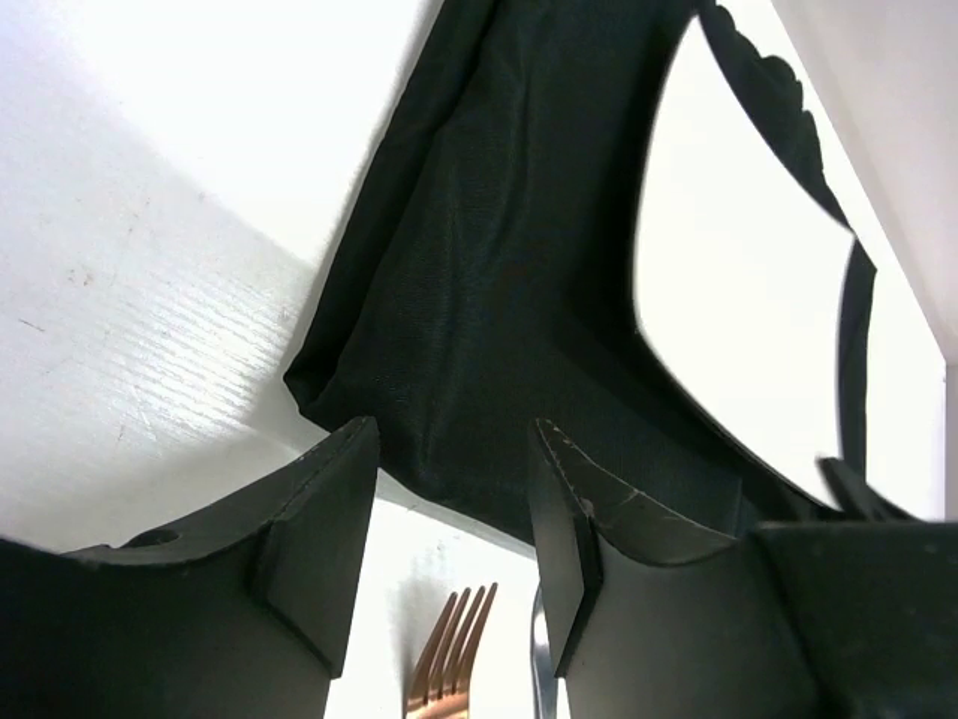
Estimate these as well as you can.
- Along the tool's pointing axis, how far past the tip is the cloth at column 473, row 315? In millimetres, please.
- 61 millimetres
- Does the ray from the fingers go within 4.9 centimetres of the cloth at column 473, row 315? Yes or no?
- yes
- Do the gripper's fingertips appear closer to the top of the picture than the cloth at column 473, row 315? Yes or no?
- no
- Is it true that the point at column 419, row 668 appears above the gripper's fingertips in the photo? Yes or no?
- no
